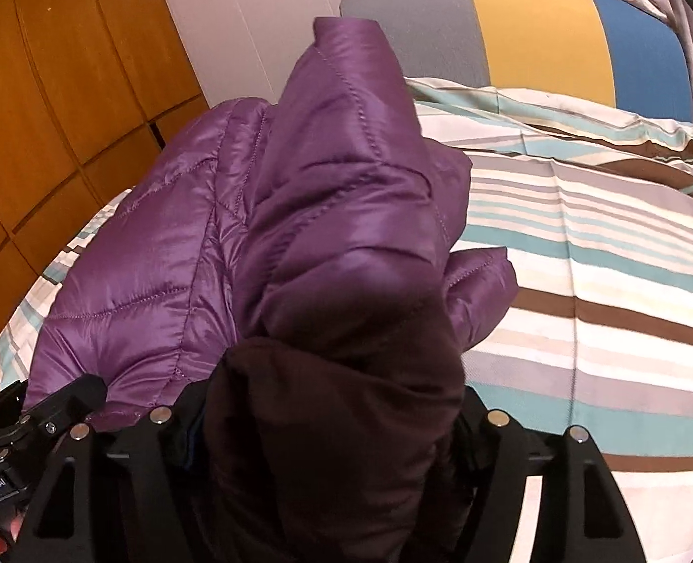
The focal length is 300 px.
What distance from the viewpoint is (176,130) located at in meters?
1.158

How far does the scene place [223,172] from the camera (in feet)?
0.427

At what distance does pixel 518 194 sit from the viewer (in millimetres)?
220

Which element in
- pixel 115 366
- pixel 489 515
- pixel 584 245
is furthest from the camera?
pixel 584 245

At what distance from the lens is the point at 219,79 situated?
3.868 ft

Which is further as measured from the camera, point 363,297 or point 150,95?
point 150,95

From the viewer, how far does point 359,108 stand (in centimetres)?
7.8

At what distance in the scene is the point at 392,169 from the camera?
0.077 meters

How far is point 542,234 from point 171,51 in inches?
66.37

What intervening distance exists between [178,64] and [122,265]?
160.2 cm

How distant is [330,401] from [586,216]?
245 millimetres

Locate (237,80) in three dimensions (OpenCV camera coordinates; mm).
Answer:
(-508, -968, 1164)

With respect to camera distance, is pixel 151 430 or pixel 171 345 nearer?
pixel 151 430

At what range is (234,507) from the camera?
0.200ft

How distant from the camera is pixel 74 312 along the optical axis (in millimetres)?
109

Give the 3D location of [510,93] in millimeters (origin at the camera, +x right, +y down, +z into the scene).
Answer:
(404, -450, 555)

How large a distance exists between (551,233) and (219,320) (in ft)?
0.710
